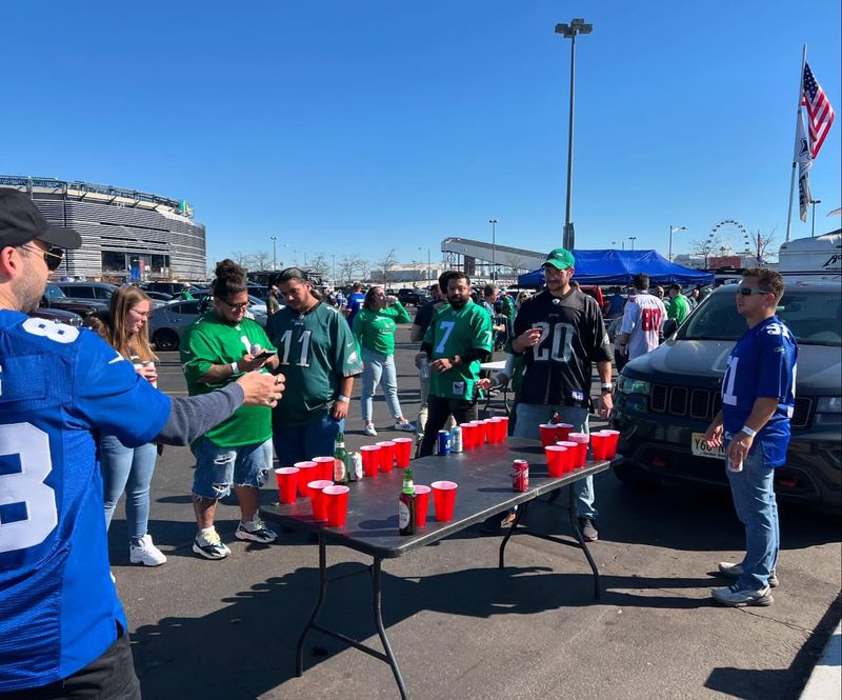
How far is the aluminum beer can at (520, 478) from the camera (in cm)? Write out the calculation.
Endpoints: (520, 459), (520, 492)
Real size ≈ 16.9 cm
Size in pixels = 492 − 459 = 33 px
Focal length ≈ 620 px
Distance from the camera = focal length × real size / size in pixels = 620 × 16.9 / 33 = 317.5 cm
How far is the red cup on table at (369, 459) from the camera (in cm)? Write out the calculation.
Endpoints: (370, 445), (370, 477)
Real size ≈ 17.7 cm
Size in pixels = 477 − 445 = 32 px
Distance from the camera = focal length × real size / size in pixels = 620 × 17.7 / 32 = 342.9 cm
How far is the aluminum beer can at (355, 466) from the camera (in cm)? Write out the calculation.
Endpoints: (356, 451), (356, 481)
Real size ≈ 15.7 cm
Size in pixels = 481 − 451 = 30 px
Distance from the camera = focal length × real size / size in pixels = 620 × 15.7 / 30 = 324.5 cm
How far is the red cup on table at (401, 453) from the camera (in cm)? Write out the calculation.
Endpoints: (402, 437), (406, 468)
Real size ≈ 17.6 cm
Size in pixels = √((406 − 402)² + (468 − 437)²) = 31 px
Distance from the camera = focal length × real size / size in pixels = 620 × 17.6 / 31 = 352.0 cm
